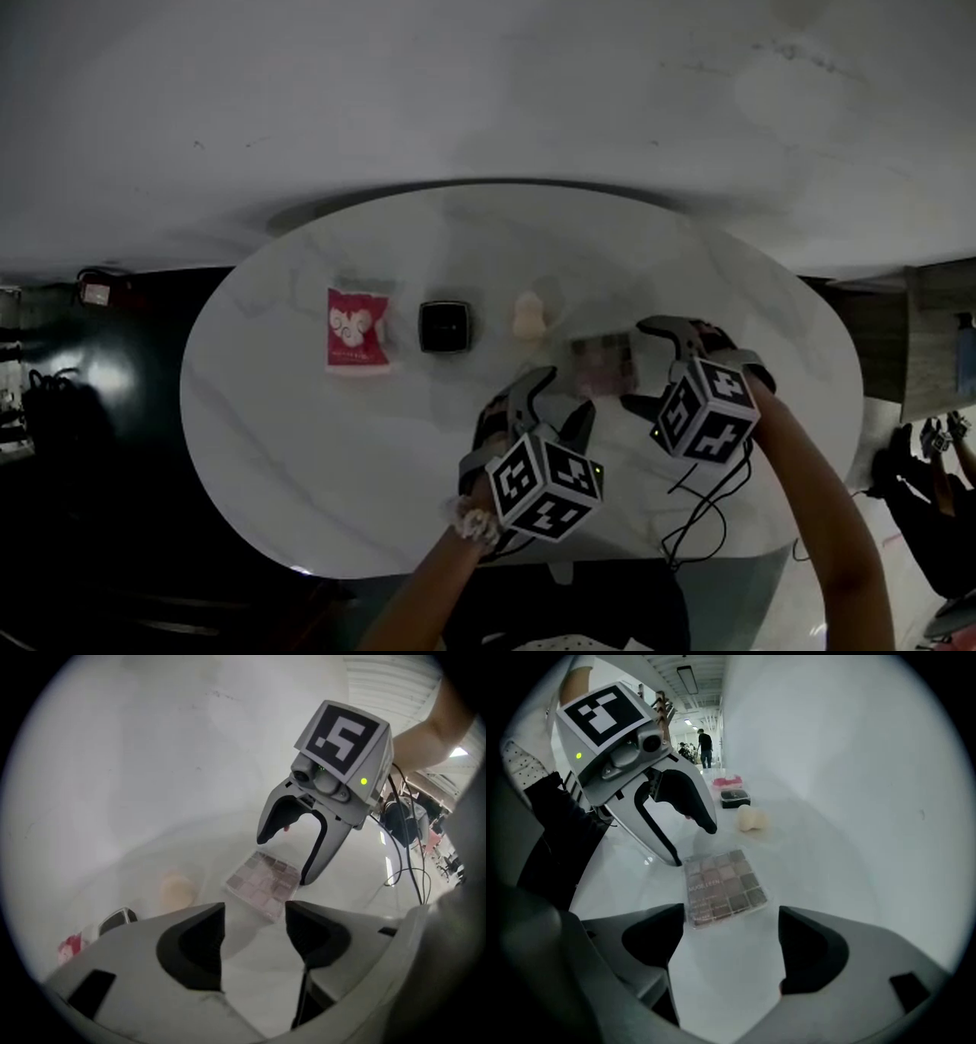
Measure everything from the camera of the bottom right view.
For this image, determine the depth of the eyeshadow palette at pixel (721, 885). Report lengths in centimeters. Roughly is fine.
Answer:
About 12 cm
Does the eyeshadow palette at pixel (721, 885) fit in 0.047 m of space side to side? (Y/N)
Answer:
N
